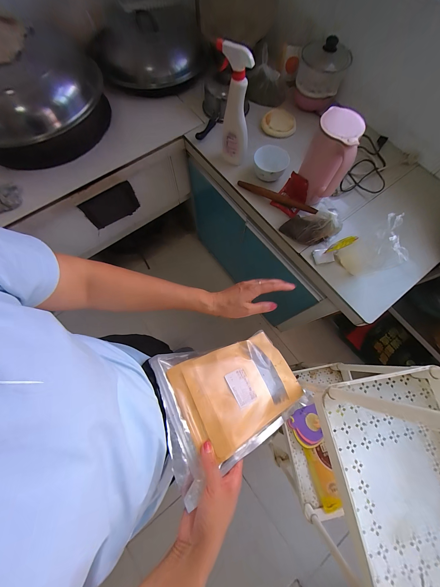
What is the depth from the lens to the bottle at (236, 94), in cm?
58.3
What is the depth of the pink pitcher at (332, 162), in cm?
56.3
